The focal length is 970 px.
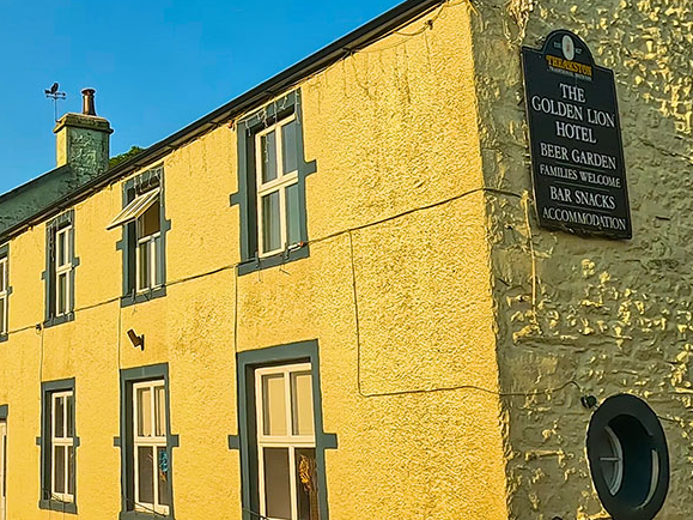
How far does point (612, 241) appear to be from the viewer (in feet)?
32.0

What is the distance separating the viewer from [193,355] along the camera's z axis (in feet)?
42.6

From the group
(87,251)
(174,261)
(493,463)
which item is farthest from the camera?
(87,251)

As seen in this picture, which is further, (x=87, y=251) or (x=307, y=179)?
(x=87, y=251)

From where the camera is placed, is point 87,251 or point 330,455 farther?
point 87,251

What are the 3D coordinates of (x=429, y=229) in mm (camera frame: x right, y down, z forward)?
(787, -292, 9315)

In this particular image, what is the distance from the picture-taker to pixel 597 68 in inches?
399

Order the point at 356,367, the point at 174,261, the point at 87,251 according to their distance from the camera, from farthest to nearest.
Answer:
the point at 87,251
the point at 174,261
the point at 356,367

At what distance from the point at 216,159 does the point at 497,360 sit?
5.69 meters

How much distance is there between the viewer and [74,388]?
16.4m

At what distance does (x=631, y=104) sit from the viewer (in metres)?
10.4

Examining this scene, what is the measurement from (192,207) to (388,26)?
14.8ft

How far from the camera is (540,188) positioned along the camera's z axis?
9.24 metres

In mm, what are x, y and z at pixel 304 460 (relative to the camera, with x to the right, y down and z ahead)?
(-478, 2275, 11039)

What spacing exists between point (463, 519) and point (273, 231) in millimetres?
4596

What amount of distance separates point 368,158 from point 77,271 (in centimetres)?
831

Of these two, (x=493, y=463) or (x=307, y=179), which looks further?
(x=307, y=179)

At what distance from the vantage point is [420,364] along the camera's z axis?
9283mm

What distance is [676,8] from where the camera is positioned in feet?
36.7

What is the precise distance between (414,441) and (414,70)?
3634 mm

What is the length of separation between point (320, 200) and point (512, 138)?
99.0 inches

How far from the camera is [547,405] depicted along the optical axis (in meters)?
8.80

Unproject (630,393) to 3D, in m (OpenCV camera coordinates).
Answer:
(2.73, 1.29, 9.47)
